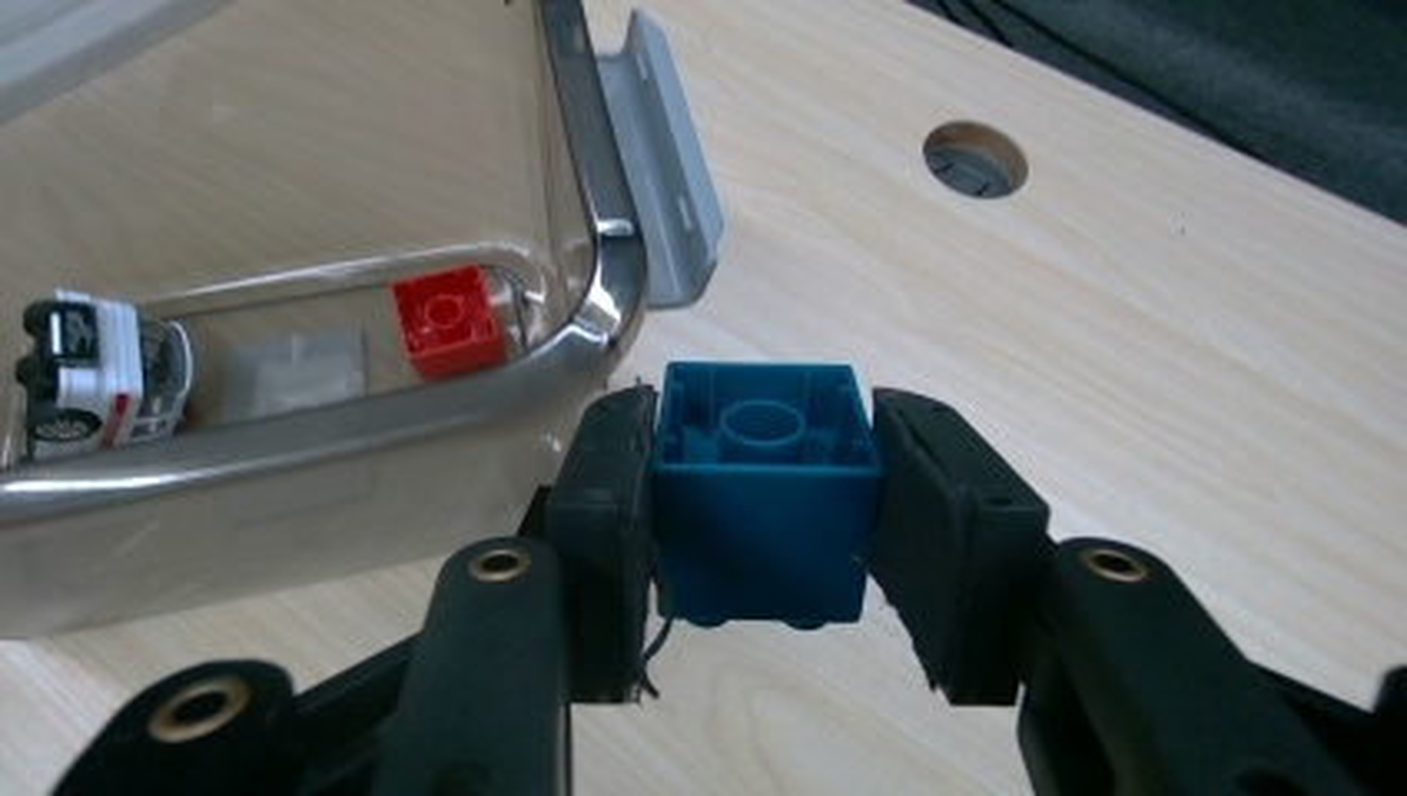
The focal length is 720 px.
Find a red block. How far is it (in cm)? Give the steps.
Position in the image: (449, 323)
Endpoints: (403, 334), (494, 313)
Size in the image = sqrt((494 - 403)**2 + (334 - 313)**2) = 93 px
Real size ~ 3.3 cm
Distance from the camera = focal length * real size / size in the image = 720 * 3.3 / 93 = 25.5 cm
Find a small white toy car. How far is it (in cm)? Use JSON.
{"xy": [81, 369], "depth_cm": 20.7}
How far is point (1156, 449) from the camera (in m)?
0.274
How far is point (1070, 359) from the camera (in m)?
0.290
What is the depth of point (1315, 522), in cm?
26.3
